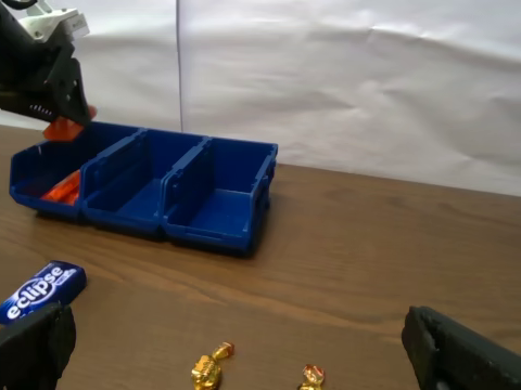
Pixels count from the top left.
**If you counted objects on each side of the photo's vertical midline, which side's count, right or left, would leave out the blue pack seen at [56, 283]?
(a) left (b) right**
b

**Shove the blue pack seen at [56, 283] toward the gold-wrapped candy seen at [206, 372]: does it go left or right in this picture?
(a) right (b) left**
a

